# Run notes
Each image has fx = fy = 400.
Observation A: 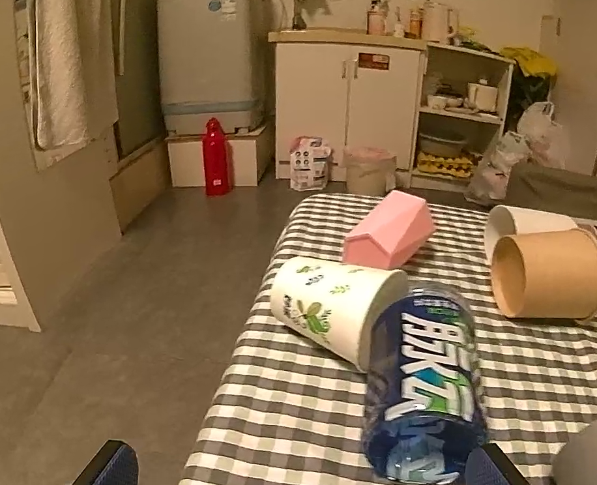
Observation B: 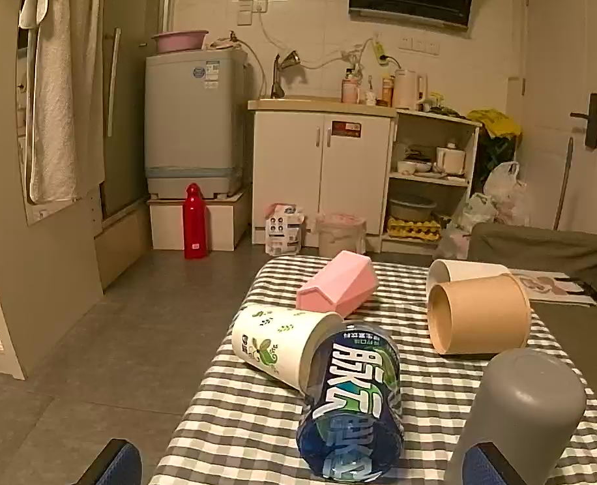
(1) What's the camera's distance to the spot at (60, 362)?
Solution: 112.1 centimeters from the camera.
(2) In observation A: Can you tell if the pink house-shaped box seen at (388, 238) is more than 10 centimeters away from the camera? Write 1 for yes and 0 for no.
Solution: 1
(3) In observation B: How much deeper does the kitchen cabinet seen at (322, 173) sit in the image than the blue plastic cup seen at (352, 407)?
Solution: Approximately 189.0 centimeters.
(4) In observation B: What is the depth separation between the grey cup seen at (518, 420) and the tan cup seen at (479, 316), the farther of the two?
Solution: by 17.8 centimeters
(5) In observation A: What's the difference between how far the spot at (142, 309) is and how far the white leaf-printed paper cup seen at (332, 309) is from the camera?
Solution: It's 90.0 centimeters deeper.
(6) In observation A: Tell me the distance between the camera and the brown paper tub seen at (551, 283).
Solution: That's 28.3 centimeters.
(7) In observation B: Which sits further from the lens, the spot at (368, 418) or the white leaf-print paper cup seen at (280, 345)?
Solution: I'd go with the white leaf-print paper cup seen at (280, 345).
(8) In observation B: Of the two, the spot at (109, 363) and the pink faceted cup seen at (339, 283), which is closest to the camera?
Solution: Going with the pink faceted cup seen at (339, 283).
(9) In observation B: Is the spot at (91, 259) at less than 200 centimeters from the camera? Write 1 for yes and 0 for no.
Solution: 1
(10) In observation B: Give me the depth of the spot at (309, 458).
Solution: The depth is 22.9 centimeters.
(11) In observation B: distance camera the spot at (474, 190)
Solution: It's about 217.0 centimeters away.
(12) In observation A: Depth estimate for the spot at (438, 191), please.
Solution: It's about 205.3 centimeters away.
